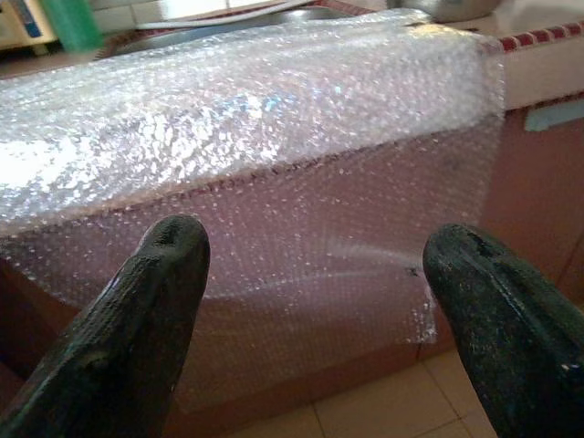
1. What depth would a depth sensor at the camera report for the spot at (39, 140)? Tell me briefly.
Depth: 26.8 cm.
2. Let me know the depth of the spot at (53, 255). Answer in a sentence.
The depth is 32.6 cm.
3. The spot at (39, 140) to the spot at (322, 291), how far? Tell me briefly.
Looks like 34.1 cm.
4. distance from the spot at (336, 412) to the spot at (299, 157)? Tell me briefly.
Looks like 68.1 cm.
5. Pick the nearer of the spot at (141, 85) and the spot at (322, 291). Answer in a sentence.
The spot at (141, 85) is closest.
